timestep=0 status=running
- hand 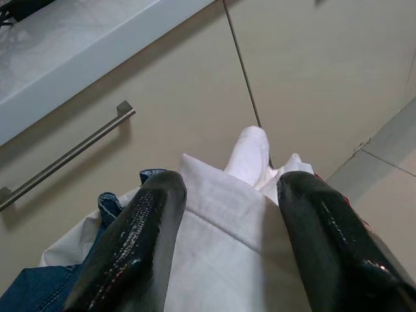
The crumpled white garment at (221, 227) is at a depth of 4 inches.
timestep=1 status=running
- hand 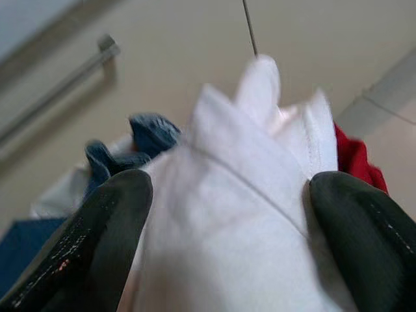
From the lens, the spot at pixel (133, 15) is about 11 inches away.
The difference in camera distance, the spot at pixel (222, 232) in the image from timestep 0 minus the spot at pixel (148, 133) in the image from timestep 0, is -11 inches.
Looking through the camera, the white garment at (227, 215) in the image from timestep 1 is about 3 inches away.
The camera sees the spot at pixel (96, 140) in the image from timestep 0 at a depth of 13 inches.
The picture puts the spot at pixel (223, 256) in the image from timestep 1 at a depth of 3 inches.
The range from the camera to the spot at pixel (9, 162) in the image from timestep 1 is 12 inches.
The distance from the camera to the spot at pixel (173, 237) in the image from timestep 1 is 3 inches.
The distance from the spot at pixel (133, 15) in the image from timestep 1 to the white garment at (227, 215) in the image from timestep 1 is 11 inches.
